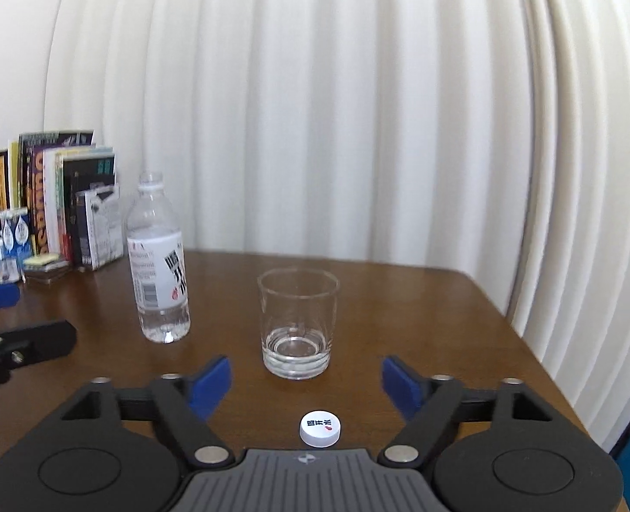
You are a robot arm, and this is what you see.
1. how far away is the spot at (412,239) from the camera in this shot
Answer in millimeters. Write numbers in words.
Six hundred twenty-four millimetres.
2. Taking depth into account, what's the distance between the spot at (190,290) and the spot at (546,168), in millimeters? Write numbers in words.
Six hundred sixty-three millimetres.
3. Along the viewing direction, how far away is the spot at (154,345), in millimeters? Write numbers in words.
Three hundred nine millimetres.
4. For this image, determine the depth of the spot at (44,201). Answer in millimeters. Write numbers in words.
Four hundred eighty-one millimetres.
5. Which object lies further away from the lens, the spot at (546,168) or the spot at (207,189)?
The spot at (207,189).
